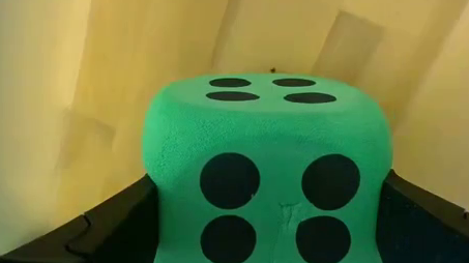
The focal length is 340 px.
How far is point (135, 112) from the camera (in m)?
0.183
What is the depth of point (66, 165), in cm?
20.2
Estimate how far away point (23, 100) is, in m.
0.190
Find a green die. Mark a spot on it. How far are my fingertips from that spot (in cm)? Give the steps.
Where the fingertips would meet: pixel (261, 185), depth ≈ 11.0 cm
Green die: pixel (267, 143), depth ≈ 8.6 cm
Forward = object depth - fingertip depth = 8.6 - 11.0 = -2.4 cm
Right of the fingertips ≈ -0.1 cm
Down from the fingertips ≈ -1.5 cm
Distance = √(forward² + right² + down²) = √((-2.4)² + (-0.1)² + (-1.5)²) = 2.8 cm
